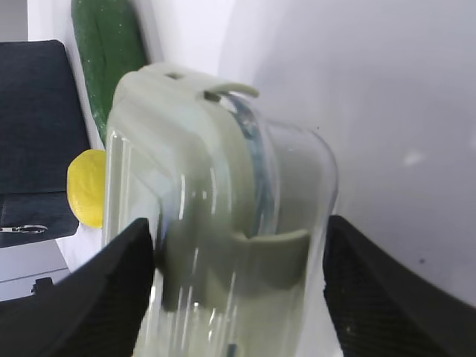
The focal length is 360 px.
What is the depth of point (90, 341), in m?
0.075
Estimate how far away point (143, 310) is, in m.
0.110
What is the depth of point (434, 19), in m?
0.102
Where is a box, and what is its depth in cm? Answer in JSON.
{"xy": [238, 230], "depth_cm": 8.8}
